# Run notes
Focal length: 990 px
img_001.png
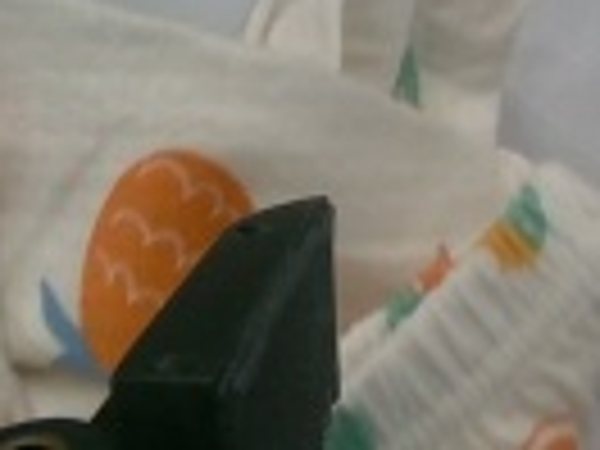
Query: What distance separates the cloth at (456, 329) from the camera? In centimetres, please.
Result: 13.3 centimeters
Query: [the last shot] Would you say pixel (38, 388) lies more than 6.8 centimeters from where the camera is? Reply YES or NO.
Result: YES
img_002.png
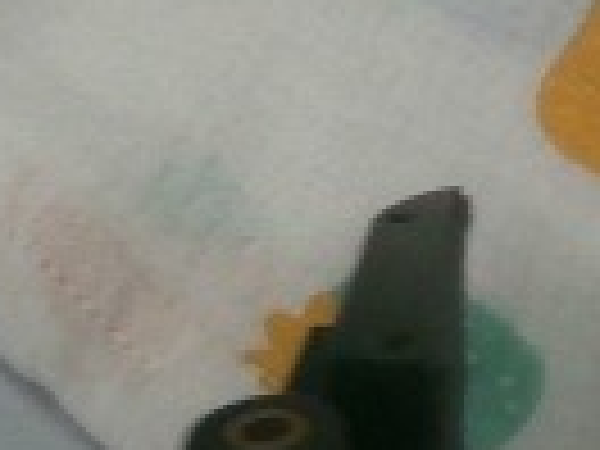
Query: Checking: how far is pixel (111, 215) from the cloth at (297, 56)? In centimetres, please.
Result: 3.1 centimeters
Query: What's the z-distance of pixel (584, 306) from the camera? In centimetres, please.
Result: 11.2 centimeters
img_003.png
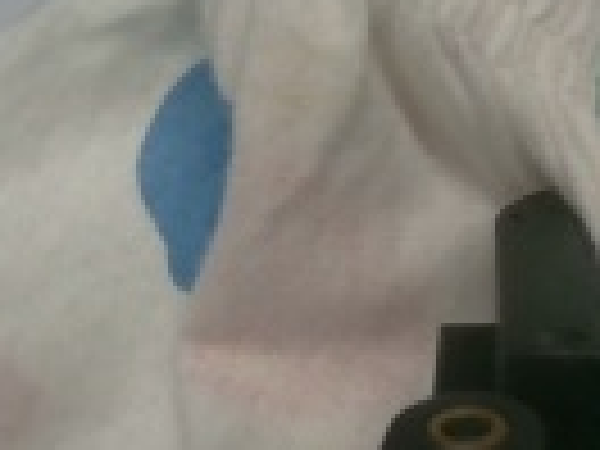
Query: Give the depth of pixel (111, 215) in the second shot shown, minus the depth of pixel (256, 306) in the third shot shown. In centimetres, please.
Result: 2.0 centimeters
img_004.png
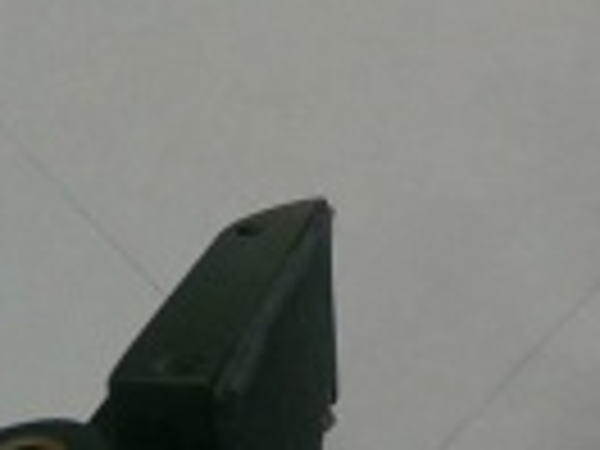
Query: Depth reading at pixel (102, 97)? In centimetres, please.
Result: 19.5 centimeters
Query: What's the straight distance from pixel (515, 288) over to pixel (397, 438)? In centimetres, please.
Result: 2.8 centimeters
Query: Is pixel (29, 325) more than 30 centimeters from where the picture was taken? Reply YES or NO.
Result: NO
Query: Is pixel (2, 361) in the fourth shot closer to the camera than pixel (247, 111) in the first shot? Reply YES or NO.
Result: NO
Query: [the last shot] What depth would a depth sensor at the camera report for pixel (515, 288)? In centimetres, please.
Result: 14.3 centimeters
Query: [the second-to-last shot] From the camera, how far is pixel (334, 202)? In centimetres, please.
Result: 11.2 centimeters
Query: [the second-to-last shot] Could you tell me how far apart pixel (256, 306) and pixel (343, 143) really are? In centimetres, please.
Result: 2.1 centimeters
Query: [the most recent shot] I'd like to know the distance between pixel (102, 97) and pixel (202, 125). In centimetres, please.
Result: 2.3 centimeters
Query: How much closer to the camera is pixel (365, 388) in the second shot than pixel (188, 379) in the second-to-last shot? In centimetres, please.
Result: 4.0 centimeters
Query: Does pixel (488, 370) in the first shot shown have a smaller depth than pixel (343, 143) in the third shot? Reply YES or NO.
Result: NO
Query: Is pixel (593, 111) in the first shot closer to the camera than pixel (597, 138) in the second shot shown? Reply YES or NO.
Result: NO
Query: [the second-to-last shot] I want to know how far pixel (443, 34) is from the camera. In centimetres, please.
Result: 11.2 centimeters
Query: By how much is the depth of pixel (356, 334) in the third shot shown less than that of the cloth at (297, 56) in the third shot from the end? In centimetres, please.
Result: 2.4 centimeters
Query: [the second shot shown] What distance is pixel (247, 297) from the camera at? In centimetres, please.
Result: 12.3 centimeters
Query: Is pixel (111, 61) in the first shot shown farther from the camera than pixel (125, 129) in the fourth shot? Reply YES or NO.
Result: NO
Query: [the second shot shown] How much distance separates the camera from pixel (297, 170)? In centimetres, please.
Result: 12.7 centimeters
